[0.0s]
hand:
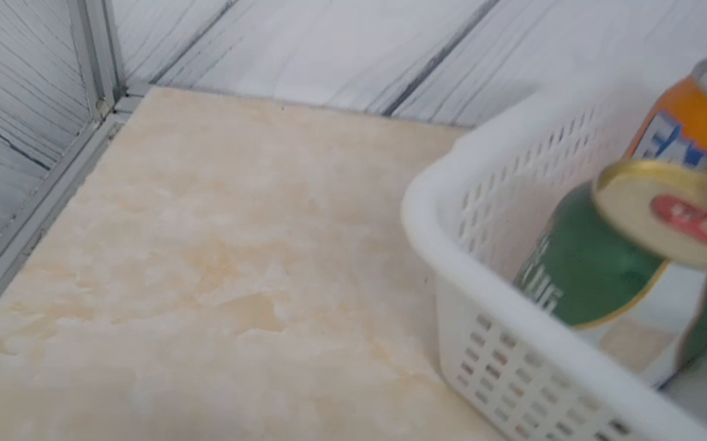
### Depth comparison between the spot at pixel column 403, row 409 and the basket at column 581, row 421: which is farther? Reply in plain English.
The spot at pixel column 403, row 409, by depth.

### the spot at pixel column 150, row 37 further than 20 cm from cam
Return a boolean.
true

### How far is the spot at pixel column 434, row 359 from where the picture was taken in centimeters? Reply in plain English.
The spot at pixel column 434, row 359 sits about 28.2 cm away.

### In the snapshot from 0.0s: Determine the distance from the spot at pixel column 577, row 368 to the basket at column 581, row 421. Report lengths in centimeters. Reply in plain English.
About 3.9 cm.

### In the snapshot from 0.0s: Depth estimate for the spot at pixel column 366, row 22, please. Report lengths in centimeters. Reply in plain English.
It's 43.4 cm away.

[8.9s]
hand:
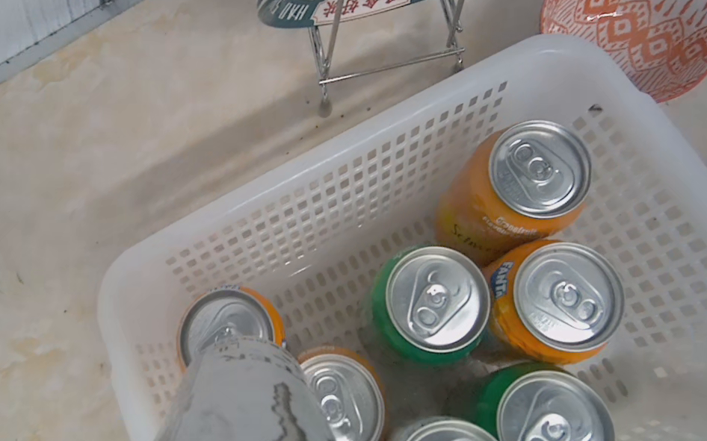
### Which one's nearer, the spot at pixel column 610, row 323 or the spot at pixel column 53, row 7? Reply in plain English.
The spot at pixel column 610, row 323 is the nearer one.

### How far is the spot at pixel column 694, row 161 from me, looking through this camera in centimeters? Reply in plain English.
The camera is 33.4 cm from the spot at pixel column 694, row 161.

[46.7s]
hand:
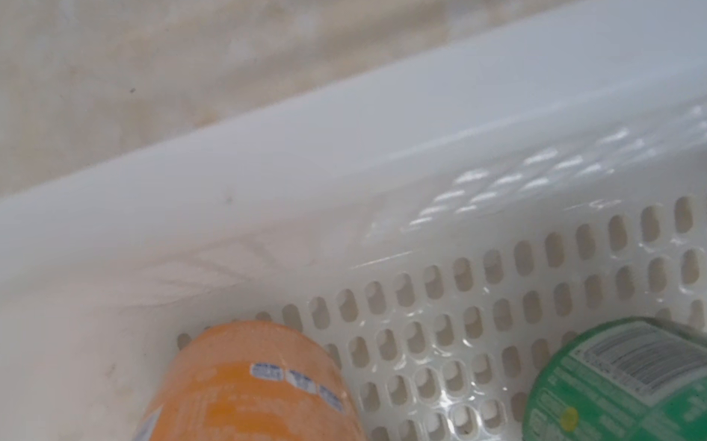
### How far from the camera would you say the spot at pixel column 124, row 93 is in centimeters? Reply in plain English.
The spot at pixel column 124, row 93 sits about 15.3 cm away.

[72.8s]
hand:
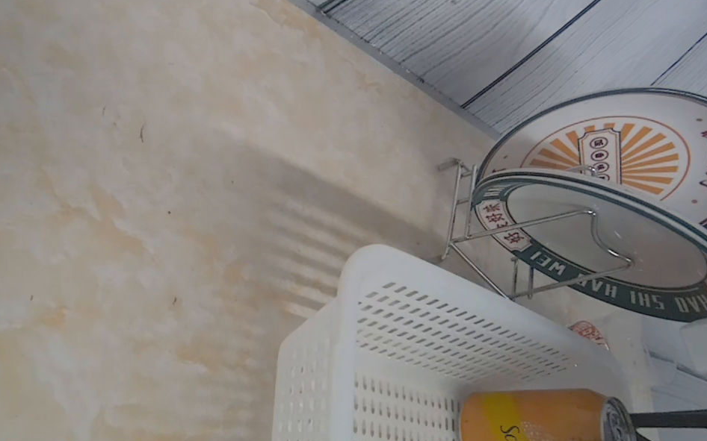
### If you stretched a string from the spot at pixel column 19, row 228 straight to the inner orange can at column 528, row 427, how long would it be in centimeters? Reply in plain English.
About 38.5 cm.

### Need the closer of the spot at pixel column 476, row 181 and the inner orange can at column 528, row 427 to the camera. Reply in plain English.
The inner orange can at column 528, row 427 is closer.

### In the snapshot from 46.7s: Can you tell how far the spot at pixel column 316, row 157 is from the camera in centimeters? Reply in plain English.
Its depth is about 6.7 cm.

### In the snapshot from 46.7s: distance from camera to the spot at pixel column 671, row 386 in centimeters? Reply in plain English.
14.2 cm.

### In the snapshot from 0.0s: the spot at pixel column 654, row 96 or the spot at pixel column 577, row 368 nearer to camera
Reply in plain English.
The spot at pixel column 577, row 368 is nearer the lens.

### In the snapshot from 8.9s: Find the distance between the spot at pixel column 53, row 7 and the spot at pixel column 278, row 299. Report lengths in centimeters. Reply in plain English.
Roughly 34.0 cm in a straight line.

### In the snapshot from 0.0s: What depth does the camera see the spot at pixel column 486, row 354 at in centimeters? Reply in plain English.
23.0 cm from the camera.

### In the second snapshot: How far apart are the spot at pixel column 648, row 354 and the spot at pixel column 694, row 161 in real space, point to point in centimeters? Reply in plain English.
Roughly 12.5 cm in a straight line.

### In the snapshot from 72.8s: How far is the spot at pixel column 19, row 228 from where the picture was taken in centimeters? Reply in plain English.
23.7 cm, roughly.

